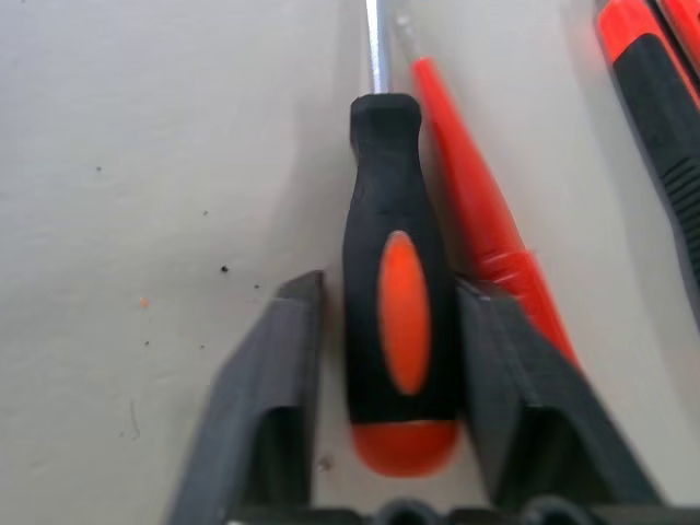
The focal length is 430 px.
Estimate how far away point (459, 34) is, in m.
0.126
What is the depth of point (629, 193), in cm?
12.2
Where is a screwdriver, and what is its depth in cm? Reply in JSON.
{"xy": [401, 365], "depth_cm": 8.0}
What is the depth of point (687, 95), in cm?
11.4
